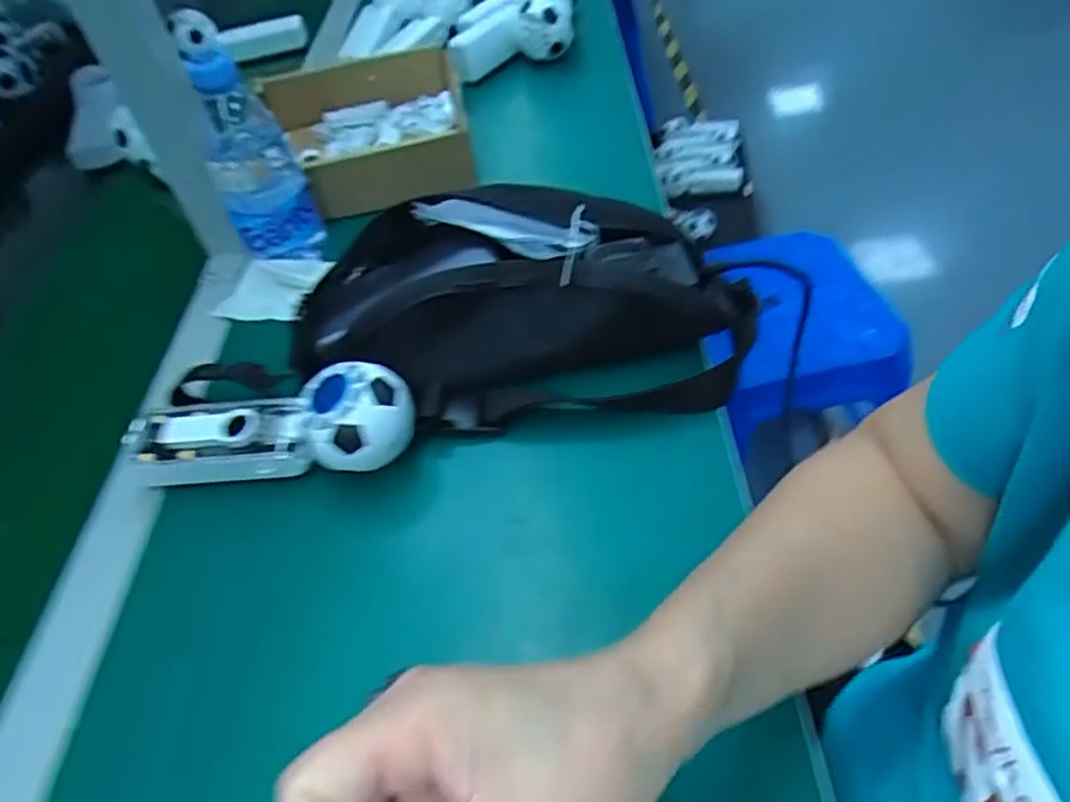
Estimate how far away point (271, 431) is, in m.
0.38
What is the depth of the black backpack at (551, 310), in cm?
45.3
